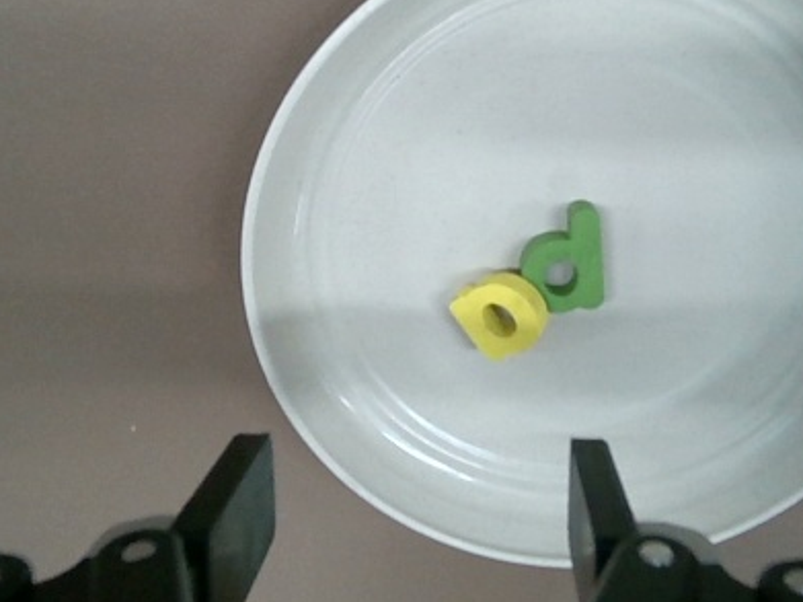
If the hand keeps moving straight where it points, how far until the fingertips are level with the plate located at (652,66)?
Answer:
I'd say 7.0 centimeters.
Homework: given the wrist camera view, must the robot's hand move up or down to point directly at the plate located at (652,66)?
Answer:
Go up to aim at the plate located at (652,66).
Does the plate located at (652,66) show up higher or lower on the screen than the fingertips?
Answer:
The plate located at (652,66) is higher in the image.
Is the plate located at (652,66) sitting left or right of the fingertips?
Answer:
Right, no doubt.
